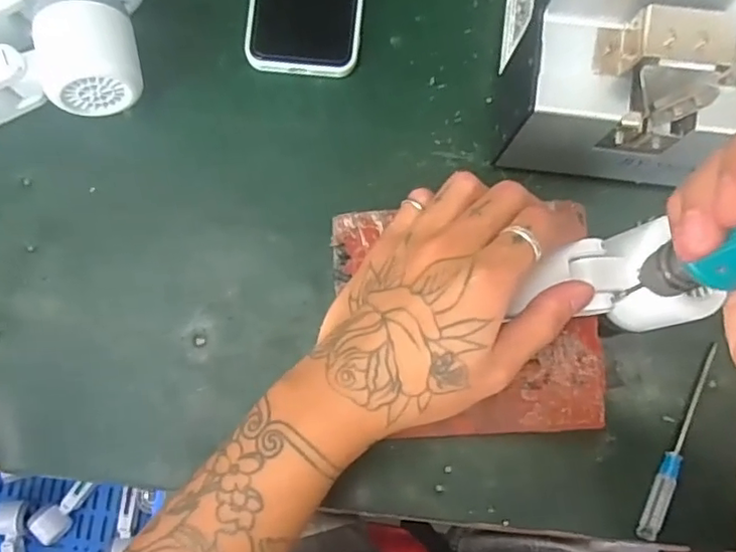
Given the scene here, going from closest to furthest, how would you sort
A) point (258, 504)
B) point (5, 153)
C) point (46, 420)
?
point (258, 504) → point (46, 420) → point (5, 153)

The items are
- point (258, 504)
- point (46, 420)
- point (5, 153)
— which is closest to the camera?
point (258, 504)

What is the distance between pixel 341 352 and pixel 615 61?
207mm

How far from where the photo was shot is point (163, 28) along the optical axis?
15.77 inches

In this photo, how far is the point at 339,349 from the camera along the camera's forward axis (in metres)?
0.288

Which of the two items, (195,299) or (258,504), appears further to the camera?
(195,299)

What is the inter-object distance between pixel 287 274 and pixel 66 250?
14.4 centimetres

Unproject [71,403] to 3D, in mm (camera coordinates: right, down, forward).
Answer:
(-179, 77, 338)

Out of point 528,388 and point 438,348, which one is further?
point 528,388

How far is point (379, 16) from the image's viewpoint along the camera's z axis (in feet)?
1.370

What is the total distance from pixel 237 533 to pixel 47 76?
0.288 metres

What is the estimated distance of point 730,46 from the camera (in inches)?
12.03

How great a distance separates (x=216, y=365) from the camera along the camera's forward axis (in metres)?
0.360

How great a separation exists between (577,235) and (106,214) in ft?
0.938

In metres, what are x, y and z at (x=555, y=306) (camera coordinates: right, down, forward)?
(0.092, 0.016, 0.299)

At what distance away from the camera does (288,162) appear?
39.7cm

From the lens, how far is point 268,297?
371mm

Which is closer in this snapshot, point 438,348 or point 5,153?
point 438,348

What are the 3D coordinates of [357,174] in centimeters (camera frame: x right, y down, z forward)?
(-0.7, -6.6, 39.7)

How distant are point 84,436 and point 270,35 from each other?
0.282 meters

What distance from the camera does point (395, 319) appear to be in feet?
0.908

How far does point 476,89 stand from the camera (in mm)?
412

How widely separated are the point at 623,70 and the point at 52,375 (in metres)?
0.360
